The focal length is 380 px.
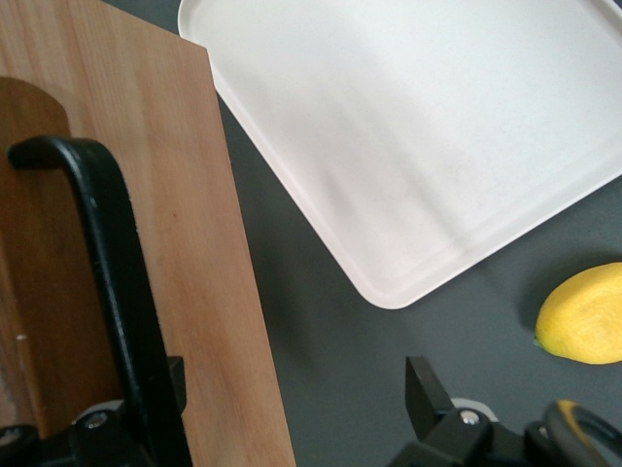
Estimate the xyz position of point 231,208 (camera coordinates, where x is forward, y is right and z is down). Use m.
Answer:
(0.206, -0.046, -0.014)

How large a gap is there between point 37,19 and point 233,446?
19.0cm

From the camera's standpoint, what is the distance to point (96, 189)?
0.328ft

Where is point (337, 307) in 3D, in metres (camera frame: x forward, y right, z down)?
(0.374, 0.022, 0.074)

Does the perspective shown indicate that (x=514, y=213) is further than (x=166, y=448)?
Yes

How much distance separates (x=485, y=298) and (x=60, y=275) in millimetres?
296

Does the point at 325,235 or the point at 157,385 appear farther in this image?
the point at 325,235

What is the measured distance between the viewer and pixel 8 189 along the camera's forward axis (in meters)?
0.12

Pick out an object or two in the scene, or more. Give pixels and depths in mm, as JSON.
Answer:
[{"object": "handle", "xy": [118, 272], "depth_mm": 102}]

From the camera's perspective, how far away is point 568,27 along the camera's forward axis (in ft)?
0.84

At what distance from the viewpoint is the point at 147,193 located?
0.528 ft

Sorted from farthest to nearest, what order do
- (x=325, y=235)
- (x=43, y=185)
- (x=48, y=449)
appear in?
(x=325, y=235)
(x=43, y=185)
(x=48, y=449)

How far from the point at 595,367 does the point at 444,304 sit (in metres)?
0.12

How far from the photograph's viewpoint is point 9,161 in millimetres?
118

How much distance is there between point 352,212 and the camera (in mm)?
347

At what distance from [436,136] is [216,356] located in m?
0.24

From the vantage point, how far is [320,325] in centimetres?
38.6

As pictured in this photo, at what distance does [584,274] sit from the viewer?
259 mm
